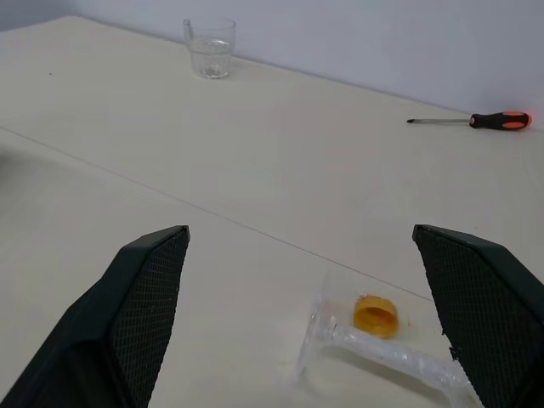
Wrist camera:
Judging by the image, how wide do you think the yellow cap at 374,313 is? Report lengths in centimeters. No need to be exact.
3 cm
